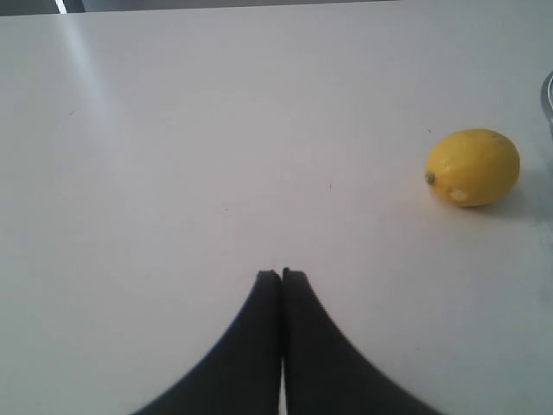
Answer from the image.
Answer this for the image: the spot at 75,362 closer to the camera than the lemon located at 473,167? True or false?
True
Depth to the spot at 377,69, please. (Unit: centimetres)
49.3 centimetres from the camera.
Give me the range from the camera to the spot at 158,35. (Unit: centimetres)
Depth: 59.8 centimetres.
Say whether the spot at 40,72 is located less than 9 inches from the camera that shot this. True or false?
False
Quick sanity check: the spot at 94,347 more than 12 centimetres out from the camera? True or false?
True
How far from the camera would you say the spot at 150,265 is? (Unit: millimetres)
Close to 290 millimetres.
